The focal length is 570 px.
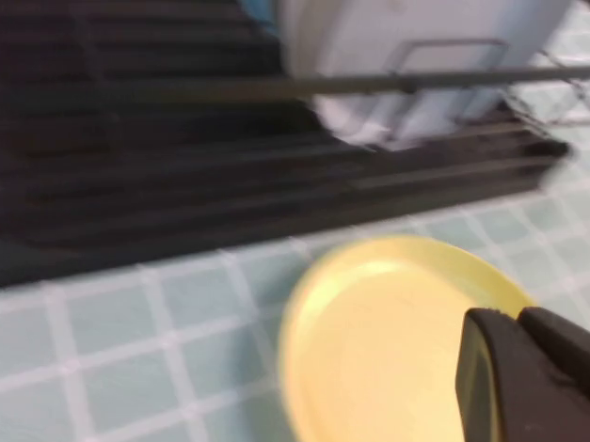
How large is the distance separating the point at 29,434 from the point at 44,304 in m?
0.065

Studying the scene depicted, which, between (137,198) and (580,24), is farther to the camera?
(580,24)

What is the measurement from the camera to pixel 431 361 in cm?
33.0

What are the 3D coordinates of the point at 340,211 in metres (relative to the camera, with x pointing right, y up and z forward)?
(0.030, 0.006, 0.373)

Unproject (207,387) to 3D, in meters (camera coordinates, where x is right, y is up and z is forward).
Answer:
(-0.044, -0.084, 0.287)

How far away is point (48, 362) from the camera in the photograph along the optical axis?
0.898ft

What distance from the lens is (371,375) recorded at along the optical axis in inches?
12.36

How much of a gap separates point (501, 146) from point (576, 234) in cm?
8.8

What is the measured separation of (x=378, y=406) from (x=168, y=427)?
11.0 cm

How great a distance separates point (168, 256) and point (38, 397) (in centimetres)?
9.9

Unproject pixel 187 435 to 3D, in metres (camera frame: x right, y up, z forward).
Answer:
(-0.051, -0.102, 0.270)

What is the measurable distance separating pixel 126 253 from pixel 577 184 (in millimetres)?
358

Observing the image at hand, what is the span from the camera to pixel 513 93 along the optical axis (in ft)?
1.724

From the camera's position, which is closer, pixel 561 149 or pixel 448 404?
pixel 448 404

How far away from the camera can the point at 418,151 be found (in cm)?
42.8

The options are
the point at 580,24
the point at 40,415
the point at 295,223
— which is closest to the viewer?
the point at 40,415

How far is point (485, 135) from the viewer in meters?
0.461

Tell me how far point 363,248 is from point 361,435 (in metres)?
0.111

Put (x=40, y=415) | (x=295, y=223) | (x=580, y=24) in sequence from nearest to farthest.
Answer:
(x=40, y=415)
(x=295, y=223)
(x=580, y=24)

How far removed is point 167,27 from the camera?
43.3cm

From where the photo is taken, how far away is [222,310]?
0.315 m

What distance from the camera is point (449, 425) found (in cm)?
30.8

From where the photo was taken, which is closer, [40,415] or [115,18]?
[40,415]
